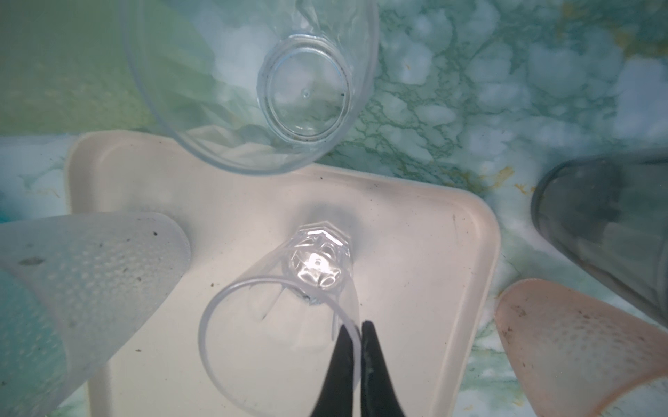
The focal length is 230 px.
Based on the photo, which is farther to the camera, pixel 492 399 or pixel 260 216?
pixel 492 399

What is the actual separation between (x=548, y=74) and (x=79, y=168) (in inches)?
11.51

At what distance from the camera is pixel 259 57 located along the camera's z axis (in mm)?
138

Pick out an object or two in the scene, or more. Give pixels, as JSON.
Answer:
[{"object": "small faceted clear glass", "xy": [317, 267]}]

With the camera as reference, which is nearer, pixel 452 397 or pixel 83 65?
pixel 83 65

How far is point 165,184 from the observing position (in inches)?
5.99

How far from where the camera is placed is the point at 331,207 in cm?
15.3

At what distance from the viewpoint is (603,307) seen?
117mm

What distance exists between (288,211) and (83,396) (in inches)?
8.16

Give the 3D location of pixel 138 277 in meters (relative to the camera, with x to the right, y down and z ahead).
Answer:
(-0.104, 0.034, 0.113)

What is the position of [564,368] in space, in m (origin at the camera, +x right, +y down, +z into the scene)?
(0.096, 0.071, 0.106)

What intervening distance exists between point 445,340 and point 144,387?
0.778 feet

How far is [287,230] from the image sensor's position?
157 millimetres

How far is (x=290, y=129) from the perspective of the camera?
0.480 ft

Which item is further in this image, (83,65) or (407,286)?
(407,286)

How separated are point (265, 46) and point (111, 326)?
15.0 cm

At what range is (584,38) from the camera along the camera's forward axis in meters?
0.133

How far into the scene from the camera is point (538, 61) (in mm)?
136
